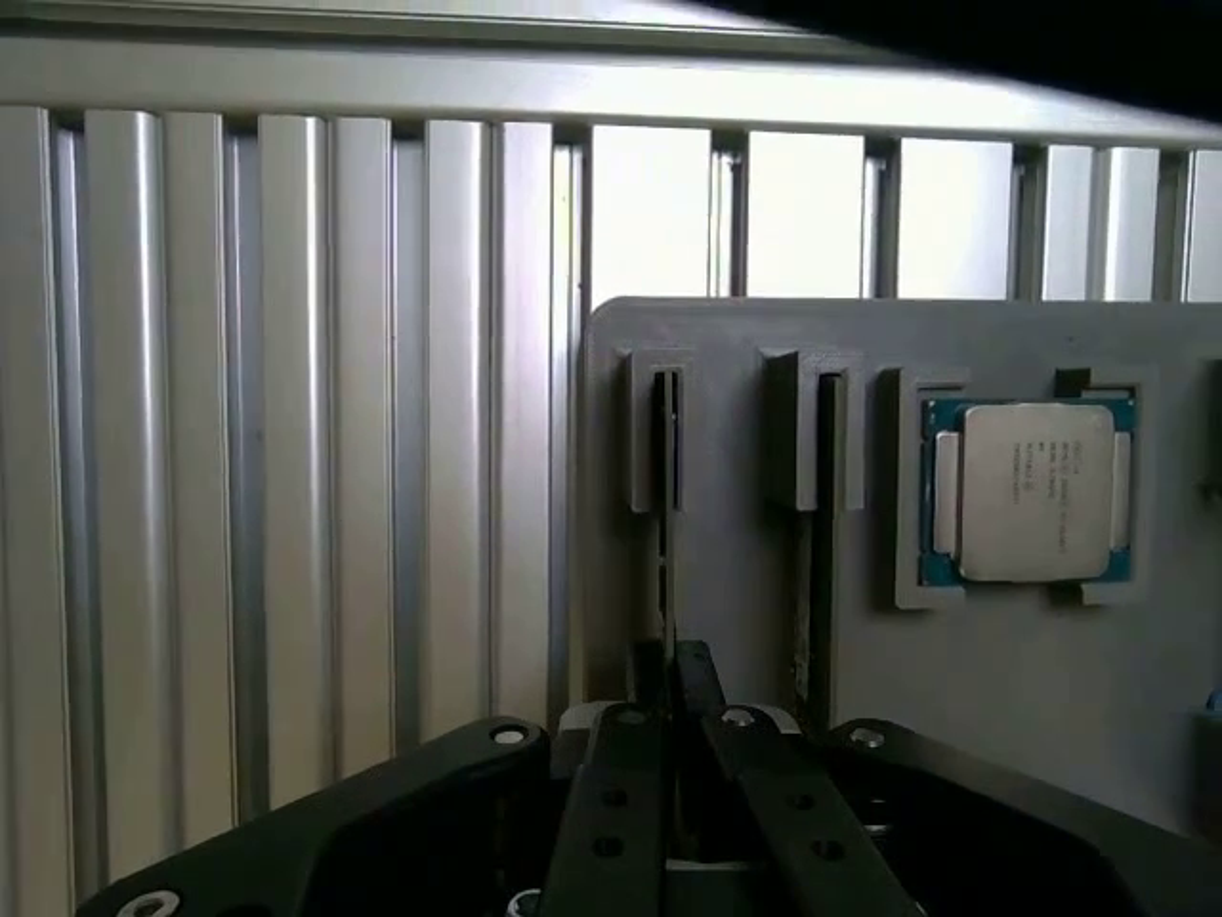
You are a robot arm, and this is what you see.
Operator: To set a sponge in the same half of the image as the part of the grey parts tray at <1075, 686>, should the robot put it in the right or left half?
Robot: Right.
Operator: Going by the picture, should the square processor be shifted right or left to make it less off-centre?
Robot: Left.
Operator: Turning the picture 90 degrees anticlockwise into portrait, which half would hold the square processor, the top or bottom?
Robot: Top.
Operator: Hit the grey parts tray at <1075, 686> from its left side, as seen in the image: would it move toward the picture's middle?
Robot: No.
